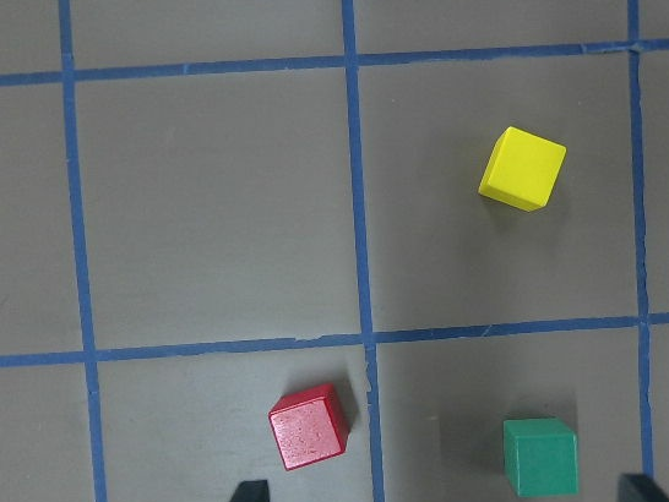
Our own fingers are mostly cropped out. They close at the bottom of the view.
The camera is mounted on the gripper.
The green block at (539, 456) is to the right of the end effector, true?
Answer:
yes
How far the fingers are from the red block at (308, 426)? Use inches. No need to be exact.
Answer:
12 inches in a straight line.
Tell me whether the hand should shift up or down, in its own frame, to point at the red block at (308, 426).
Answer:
To aim directly at the red block at (308, 426), the end effector must shift, in its own frame, down.
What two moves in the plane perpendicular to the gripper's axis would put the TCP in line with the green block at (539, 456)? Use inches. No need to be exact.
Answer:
Move the gripper 4 inches right and 4 inches down.
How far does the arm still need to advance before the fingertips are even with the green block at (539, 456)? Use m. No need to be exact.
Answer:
Roughly 0.28 meters.
